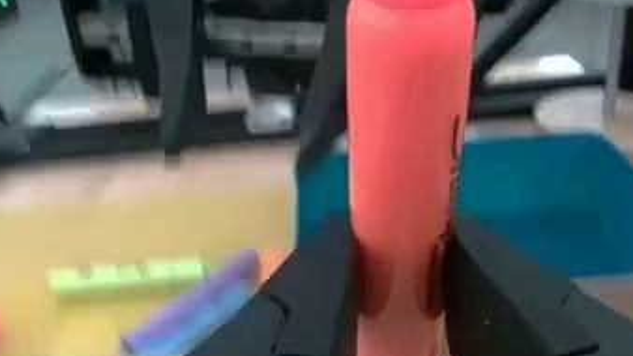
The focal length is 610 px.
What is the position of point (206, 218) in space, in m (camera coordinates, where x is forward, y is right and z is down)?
(0.490, -0.087, 0.031)

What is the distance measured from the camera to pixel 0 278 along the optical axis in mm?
477

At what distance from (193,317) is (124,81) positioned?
0.631 ft

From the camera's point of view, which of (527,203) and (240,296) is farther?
(527,203)

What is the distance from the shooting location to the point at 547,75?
72.7 cm

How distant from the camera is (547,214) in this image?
511 mm

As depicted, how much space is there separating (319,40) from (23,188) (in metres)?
0.478

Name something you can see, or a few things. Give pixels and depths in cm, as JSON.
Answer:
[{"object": "orange marker", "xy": [414, 66], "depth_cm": 7.4}]

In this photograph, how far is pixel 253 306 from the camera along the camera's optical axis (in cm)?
7.3

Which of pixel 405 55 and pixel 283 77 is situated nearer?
pixel 405 55

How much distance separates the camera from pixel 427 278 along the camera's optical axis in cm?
9.4

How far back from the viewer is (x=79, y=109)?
781 mm

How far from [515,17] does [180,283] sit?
1.421ft

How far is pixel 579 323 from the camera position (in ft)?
0.216

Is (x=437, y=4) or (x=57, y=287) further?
(x=57, y=287)

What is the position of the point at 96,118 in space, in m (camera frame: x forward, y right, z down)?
(0.742, -0.267, -0.073)

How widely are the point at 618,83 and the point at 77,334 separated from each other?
580mm

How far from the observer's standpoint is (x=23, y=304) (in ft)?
1.544
